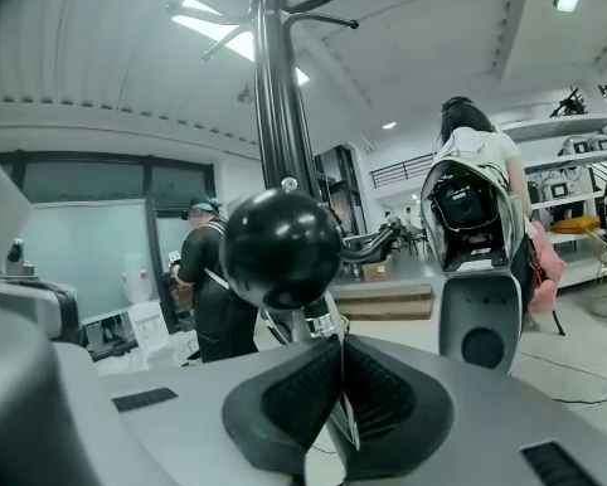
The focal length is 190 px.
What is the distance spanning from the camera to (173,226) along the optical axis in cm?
235.0

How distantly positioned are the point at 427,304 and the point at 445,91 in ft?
9.538

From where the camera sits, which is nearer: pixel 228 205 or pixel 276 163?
pixel 276 163

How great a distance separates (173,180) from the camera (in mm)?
2433

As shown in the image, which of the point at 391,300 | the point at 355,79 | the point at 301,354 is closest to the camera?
the point at 301,354

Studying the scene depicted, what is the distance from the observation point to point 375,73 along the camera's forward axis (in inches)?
64.21

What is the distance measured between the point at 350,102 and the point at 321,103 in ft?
1.239

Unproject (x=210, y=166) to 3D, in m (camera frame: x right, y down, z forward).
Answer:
(-1.470, -1.160, 2.801)

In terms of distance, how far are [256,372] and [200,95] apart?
8.506ft

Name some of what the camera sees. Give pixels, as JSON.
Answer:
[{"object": "black knob handle", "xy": [280, 247]}]

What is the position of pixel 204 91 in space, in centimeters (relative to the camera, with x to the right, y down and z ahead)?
(-113.3, -158.9, 166.9)

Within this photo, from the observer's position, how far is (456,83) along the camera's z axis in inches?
61.17

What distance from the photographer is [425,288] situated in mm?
2203

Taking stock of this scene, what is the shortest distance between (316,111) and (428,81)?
5.068 ft

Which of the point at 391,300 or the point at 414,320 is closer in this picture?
the point at 414,320

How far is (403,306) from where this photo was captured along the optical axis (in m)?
2.133

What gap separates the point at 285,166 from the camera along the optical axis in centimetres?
16.3

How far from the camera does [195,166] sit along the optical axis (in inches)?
105.30
